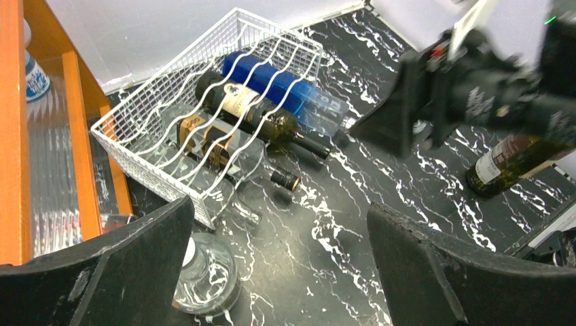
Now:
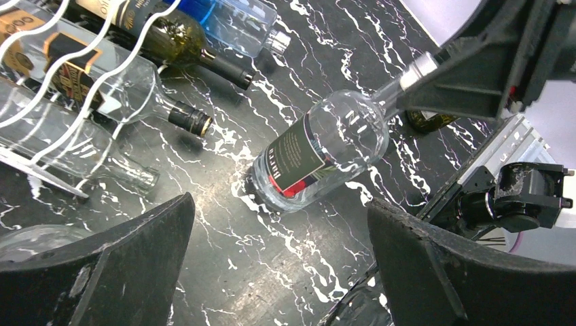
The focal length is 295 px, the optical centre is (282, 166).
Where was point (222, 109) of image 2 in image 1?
[307, 173]
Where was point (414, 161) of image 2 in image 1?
[477, 221]
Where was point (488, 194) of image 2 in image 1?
[556, 254]
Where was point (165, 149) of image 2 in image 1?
[265, 201]
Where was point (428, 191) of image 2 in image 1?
[493, 250]
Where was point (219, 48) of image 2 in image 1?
[306, 130]
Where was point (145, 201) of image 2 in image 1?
[250, 236]
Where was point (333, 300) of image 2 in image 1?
out of view
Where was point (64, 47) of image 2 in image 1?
[214, 134]
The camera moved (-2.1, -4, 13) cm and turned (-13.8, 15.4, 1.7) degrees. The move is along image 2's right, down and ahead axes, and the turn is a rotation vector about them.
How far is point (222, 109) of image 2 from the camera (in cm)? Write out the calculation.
In image 1: (307, 173)
Lens distortion: small
Corrected for the turn = (307, 173) rotated by (13.8, -15.4, -1.7) degrees = (225, 101)
Parallax in y = 101 − 109 = -8 px, too small to triangulate
Estimated depth ≈ 43.0 cm
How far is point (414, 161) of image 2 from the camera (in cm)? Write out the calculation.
In image 1: (477, 221)
Lens distortion: small
Corrected for the turn = (477, 221) rotated by (13.8, -15.4, -1.7) degrees = (377, 143)
Parallax in x = 377 − 414 = -37 px
Pixels from centre = 377 − 282 = 95 px
Depth = (focal length × move right − pixels from centre × move ahead) / parallax = (295 × (-2.1) − 95 × 13) / (-37) = (-619.5 − 1235) / (-37) = -1854.5 / (-37) = 50.1 cm
